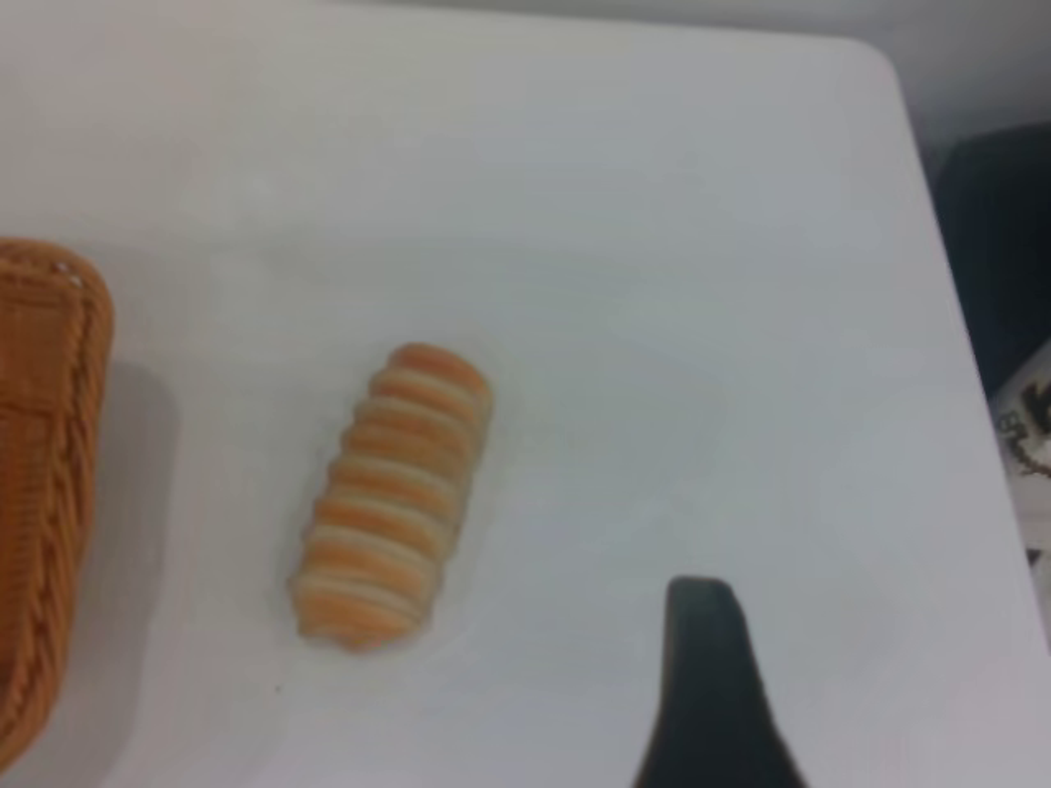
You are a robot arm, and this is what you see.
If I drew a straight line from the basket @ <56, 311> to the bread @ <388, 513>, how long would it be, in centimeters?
16 cm
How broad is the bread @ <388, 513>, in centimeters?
6 cm
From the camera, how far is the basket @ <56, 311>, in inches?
16 in
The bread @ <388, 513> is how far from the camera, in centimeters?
43 cm
